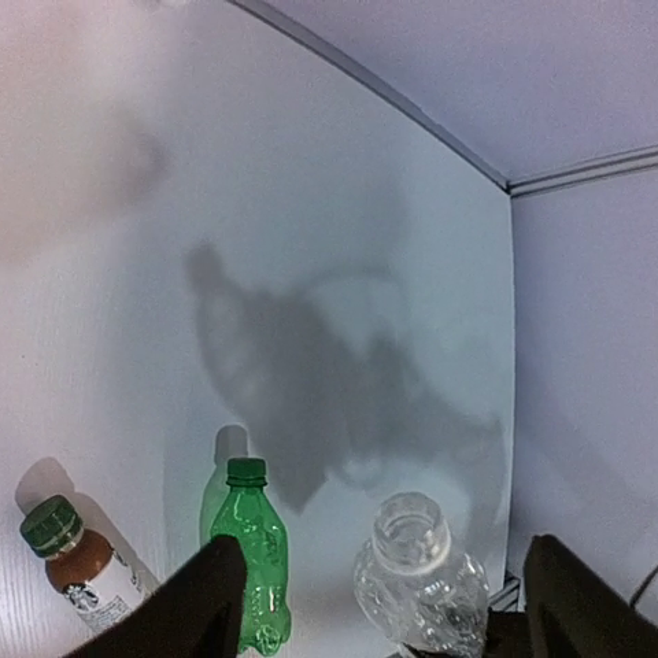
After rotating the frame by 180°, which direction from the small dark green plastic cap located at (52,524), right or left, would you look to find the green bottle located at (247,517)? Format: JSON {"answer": "left"}
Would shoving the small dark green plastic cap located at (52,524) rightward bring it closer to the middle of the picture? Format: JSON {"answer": "yes"}
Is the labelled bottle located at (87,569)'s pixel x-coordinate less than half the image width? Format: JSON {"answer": "yes"}
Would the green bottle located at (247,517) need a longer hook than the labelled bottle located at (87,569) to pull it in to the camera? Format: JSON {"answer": "yes"}
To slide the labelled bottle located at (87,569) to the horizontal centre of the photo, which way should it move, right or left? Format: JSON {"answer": "right"}
